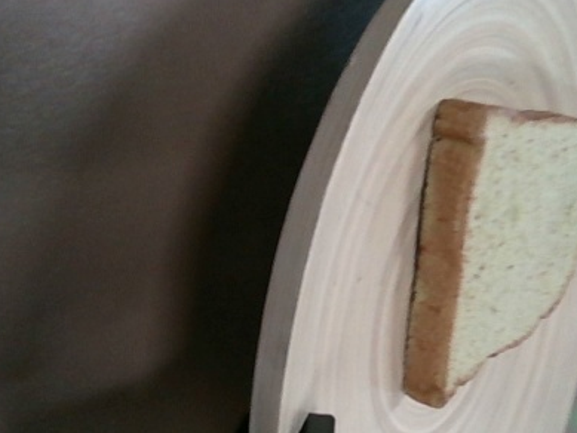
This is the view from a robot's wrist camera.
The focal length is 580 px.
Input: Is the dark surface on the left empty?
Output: Yes, it looks empty.
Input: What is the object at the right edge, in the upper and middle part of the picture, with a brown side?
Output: It is a slice of bread with a brown crust.
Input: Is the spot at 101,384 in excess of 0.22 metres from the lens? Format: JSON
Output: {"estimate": false}
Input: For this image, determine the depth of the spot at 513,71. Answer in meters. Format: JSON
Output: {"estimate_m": 0.236}
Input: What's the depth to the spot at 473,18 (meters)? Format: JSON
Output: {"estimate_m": 0.195}
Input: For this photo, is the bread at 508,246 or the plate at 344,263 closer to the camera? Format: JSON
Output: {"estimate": "plate"}
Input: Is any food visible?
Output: Yes, there is.
